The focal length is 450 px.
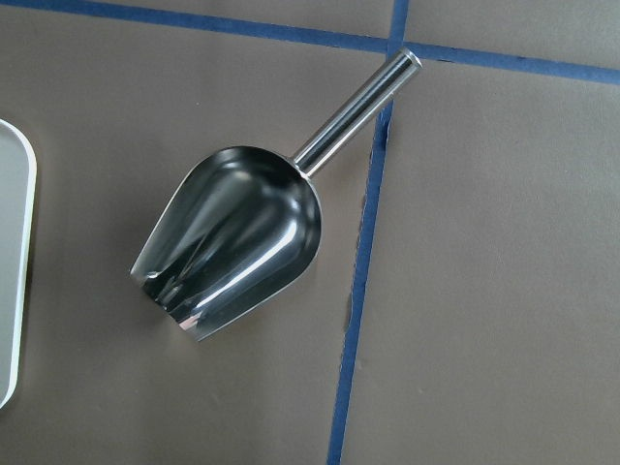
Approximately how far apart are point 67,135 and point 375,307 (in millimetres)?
257

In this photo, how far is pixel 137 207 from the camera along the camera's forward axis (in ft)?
1.07

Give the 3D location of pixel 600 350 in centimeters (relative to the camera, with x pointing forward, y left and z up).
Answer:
(32.9, -21.4, -8.8)

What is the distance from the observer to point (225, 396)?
33.7cm

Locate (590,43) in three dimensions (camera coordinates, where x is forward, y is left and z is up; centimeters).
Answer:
(31.2, -19.7, 13.2)

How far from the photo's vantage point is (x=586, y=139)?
0.32 metres

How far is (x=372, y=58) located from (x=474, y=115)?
0.271 ft

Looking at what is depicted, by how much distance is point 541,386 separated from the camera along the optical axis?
1.087 ft

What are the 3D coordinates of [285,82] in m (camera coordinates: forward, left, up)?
(0.318, 0.018, 0.105)

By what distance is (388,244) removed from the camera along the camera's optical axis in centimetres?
32.5

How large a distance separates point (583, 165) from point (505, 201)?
0.199 ft

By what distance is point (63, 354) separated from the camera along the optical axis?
1.103ft

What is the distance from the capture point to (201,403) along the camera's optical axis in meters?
0.34

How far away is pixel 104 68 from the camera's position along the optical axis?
320 mm

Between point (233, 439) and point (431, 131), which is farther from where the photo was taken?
point (233, 439)

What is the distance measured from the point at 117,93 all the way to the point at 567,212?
13.17 inches

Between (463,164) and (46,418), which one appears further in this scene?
(46,418)

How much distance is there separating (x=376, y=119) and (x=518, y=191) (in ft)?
0.38

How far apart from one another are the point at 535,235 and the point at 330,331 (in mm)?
164

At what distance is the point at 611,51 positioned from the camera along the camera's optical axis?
31.2 cm
